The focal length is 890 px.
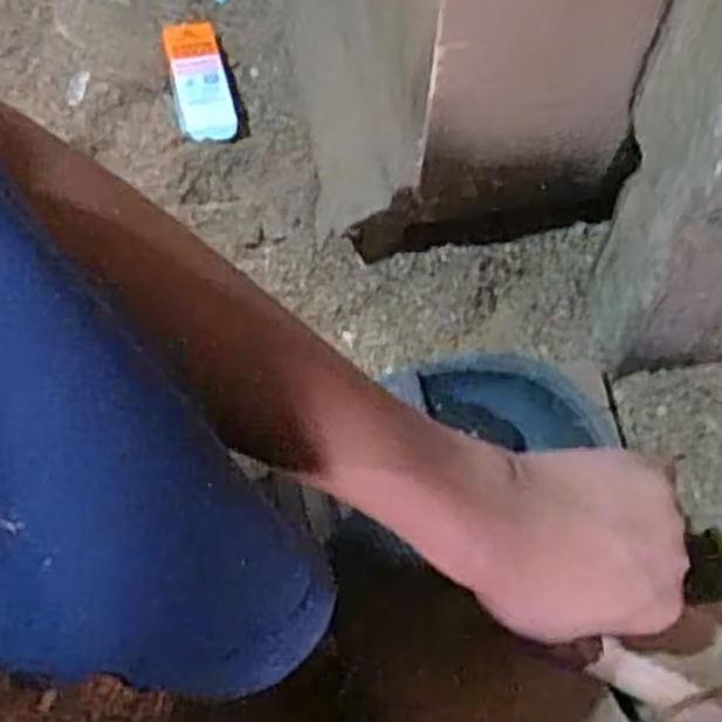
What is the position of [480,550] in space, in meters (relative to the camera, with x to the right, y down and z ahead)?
(0.045, 0.071, 0.344)

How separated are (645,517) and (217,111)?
1.517 feet

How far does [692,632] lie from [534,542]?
0.140m

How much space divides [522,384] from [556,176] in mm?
196

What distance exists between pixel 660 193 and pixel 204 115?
359 millimetres

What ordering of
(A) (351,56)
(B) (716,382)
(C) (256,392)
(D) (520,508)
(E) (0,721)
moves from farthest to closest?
(A) (351,56) > (B) (716,382) > (E) (0,721) > (D) (520,508) > (C) (256,392)

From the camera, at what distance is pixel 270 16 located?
0.735m

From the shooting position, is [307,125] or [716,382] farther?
[307,125]

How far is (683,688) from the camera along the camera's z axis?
424 millimetres

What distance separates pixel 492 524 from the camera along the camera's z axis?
344 millimetres

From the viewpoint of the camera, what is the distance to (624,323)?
0.552 meters

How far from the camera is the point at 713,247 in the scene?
0.483m

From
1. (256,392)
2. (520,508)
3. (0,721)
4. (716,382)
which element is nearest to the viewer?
(256,392)

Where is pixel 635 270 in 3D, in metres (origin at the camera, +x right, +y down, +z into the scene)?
(0.158, -0.052, 0.518)

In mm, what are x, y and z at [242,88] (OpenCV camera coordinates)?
(-98, -226, 727)

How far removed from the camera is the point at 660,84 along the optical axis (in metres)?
0.475

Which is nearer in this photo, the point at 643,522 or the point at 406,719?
the point at 643,522

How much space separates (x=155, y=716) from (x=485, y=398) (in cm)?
26.4

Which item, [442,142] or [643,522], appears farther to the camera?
[442,142]

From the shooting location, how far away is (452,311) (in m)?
0.623

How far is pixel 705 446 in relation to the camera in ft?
1.834

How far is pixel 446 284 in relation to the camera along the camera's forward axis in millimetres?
624

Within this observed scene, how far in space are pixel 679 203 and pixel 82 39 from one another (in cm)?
52.8
